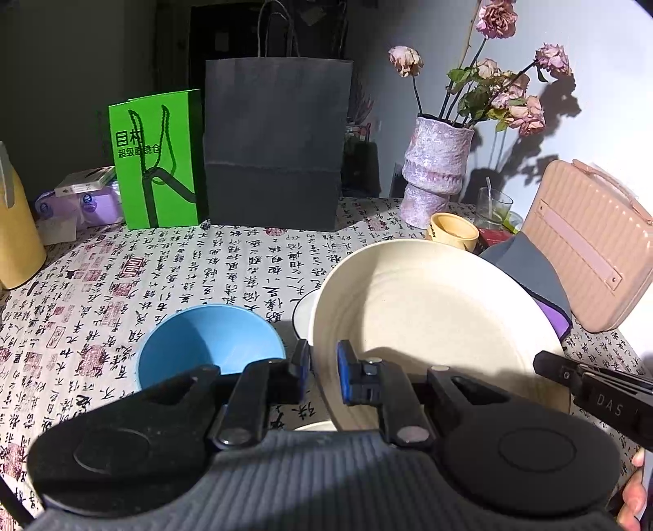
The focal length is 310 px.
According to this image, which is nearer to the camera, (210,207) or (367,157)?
(210,207)

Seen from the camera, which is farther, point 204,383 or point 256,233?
point 256,233

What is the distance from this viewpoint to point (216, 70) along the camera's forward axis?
0.44 m

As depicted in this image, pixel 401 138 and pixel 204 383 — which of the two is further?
pixel 401 138

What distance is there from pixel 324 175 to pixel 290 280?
21.0 centimetres

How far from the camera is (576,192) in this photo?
434 mm

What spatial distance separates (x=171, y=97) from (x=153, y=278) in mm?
336

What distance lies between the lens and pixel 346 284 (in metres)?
0.21

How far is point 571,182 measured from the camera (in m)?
0.44

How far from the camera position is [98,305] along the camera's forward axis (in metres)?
0.40

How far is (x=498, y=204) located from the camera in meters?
0.62

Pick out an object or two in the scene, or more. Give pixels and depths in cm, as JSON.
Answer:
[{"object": "big plate", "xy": [429, 311], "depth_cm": 22.7}]

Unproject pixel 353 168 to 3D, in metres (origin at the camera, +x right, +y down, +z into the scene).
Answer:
(0.210, -0.760, 2.155)

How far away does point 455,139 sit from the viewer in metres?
0.54

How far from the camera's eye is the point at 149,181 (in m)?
0.54

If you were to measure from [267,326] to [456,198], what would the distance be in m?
1.06

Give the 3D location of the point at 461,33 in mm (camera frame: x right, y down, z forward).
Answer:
(570, -994, 883)

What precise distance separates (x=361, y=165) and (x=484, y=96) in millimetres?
1728
